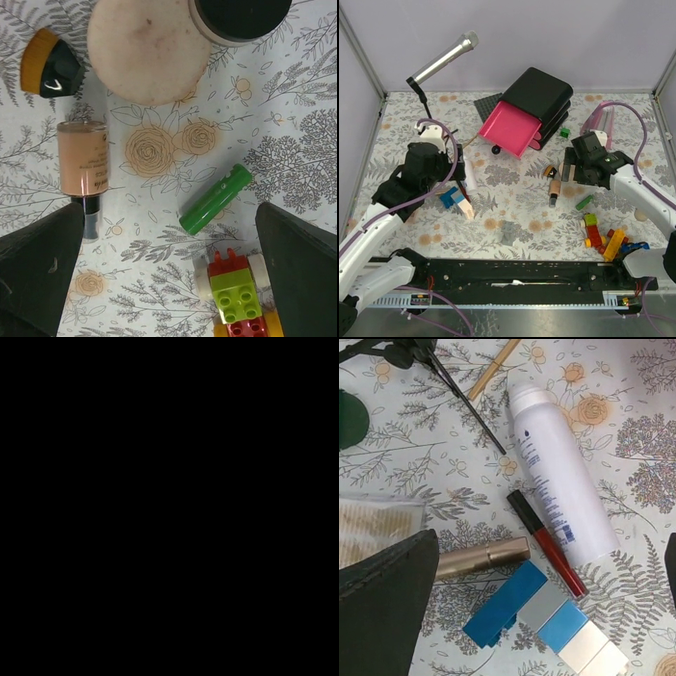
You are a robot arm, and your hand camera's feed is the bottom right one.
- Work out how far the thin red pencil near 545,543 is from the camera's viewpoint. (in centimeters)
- 34.0 centimeters
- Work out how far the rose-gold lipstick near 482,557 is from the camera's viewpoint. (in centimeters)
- 33.2 centimeters
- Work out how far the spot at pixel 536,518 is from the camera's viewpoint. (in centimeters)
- 34.3 centimeters
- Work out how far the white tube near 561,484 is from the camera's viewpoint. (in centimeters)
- 31.5 centimeters
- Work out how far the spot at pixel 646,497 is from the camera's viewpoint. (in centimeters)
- 35.2 centimeters
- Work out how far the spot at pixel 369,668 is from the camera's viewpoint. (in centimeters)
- 10.4 centimeters
